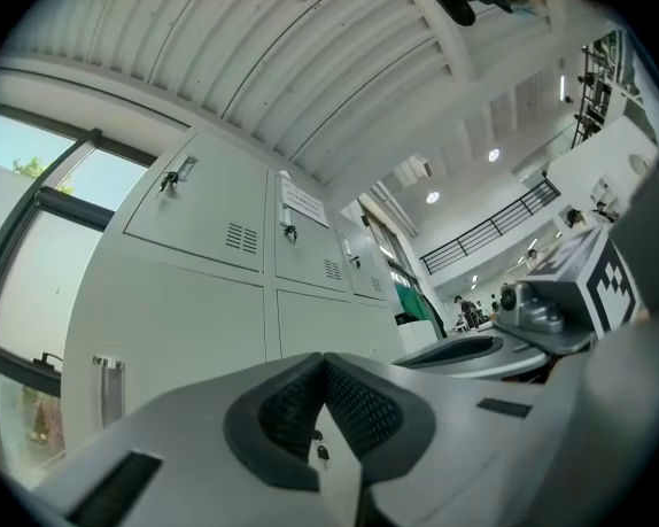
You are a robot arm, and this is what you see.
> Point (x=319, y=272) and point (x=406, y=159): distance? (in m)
approx. 1.571 m
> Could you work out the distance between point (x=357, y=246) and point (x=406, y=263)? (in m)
approx. 5.478 m
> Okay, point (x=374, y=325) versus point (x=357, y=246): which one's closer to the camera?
point (x=374, y=325)
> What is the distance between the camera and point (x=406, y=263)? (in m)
approx. 5.642 m
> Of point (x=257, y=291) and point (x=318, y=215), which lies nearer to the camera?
point (x=257, y=291)
